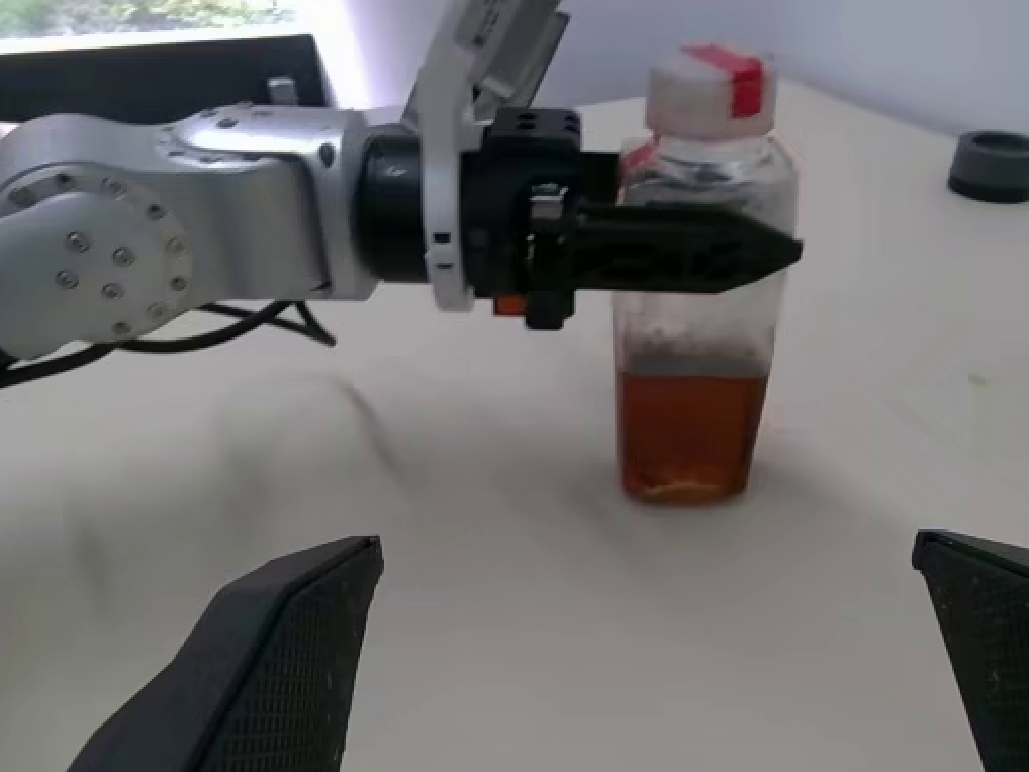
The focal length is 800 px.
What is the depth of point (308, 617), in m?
0.079
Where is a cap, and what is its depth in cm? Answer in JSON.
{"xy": [712, 91], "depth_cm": 22.8}
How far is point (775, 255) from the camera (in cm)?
24.6
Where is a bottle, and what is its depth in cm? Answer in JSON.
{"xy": [694, 354], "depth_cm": 27.3}
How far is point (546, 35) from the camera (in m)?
0.291
